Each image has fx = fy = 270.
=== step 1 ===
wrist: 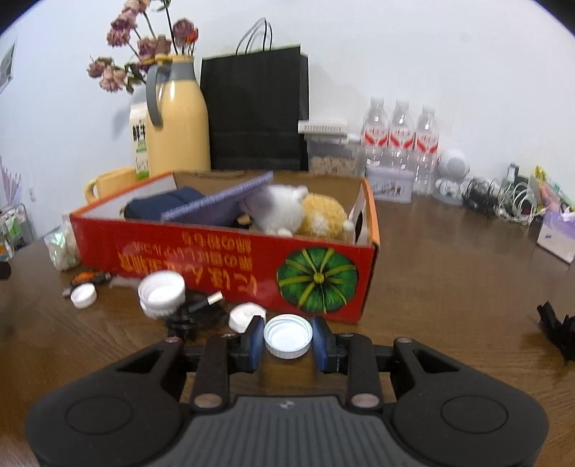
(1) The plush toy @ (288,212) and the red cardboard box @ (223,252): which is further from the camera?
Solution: The plush toy.
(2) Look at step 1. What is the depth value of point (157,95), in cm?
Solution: 40.3 cm.
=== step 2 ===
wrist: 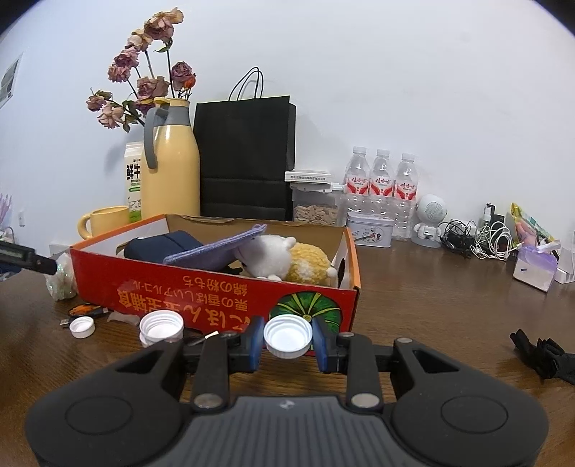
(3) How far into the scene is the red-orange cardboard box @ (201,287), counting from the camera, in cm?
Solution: 21.9 cm.
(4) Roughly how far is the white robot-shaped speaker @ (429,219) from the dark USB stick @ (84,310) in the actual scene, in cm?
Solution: 71.9 cm.
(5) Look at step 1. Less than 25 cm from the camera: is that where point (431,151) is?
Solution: No.
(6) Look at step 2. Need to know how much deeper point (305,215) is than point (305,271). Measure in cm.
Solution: 26.2 cm.
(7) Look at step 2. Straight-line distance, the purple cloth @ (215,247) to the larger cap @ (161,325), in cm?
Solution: 8.7 cm.
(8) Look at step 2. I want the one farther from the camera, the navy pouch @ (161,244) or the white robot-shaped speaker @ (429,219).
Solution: The white robot-shaped speaker.
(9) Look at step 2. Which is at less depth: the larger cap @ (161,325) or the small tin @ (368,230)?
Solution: The larger cap.
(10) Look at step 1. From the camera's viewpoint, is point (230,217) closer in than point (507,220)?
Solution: Yes.
